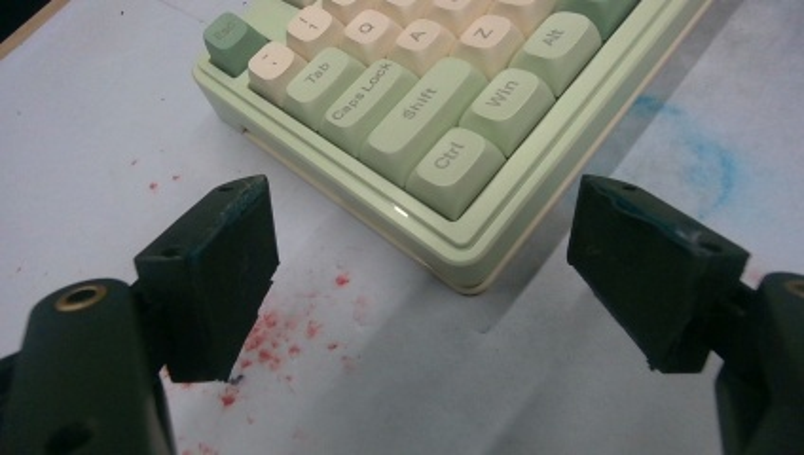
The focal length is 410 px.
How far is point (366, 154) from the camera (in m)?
0.118
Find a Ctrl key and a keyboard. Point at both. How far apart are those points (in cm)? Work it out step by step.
Ctrl key: at (456, 169), depth ≈ 10.5 cm
Keyboard: at (438, 107), depth ≈ 11.4 cm
Difference across the image ≈ 1.9 cm
Depth difference = 11.4 - 10.5 = 0.9 cm
Total distance = √(difference across the image² + depth difference²) = √(1.9² + 0.9²) = 2.1 cm
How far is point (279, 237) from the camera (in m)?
0.149
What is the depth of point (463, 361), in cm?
11.2
